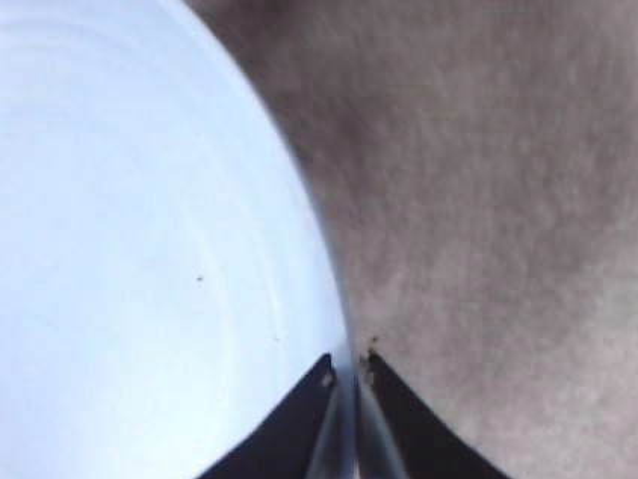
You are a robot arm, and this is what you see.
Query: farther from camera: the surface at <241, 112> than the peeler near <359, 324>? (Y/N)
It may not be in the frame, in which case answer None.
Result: None
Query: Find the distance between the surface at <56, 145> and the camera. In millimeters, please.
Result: 178 millimetres.
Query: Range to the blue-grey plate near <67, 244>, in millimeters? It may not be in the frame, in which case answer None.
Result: 184 millimetres.
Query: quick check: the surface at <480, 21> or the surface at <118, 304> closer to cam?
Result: The surface at <118, 304>.
